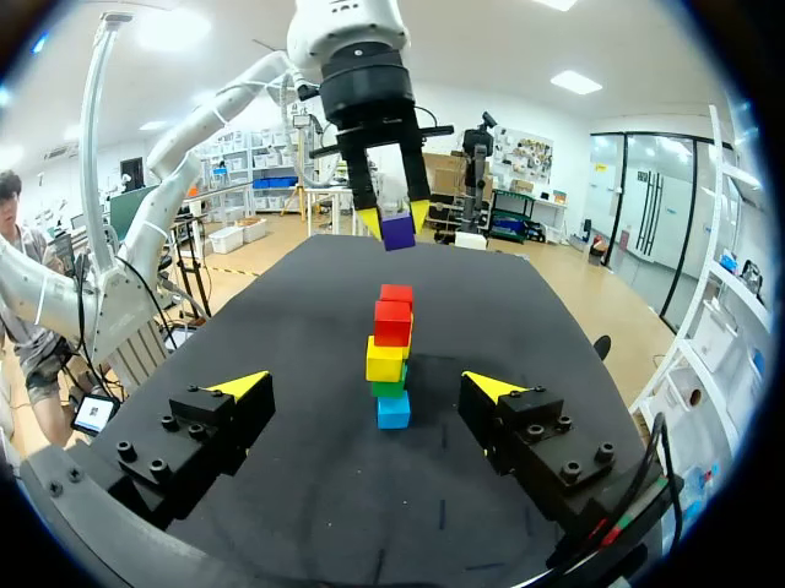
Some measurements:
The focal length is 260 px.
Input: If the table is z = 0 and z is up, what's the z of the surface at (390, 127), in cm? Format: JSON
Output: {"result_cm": 27.0}
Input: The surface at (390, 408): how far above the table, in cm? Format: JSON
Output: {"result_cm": 3.1}
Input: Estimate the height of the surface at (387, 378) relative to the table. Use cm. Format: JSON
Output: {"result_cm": 6.5}
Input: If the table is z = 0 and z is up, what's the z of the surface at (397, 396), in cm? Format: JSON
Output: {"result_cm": 3.4}
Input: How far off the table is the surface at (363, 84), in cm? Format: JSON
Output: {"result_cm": 29.4}
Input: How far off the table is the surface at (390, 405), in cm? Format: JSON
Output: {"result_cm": 3.0}
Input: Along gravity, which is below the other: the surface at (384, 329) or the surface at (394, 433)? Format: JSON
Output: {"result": "surface at (394, 433)"}
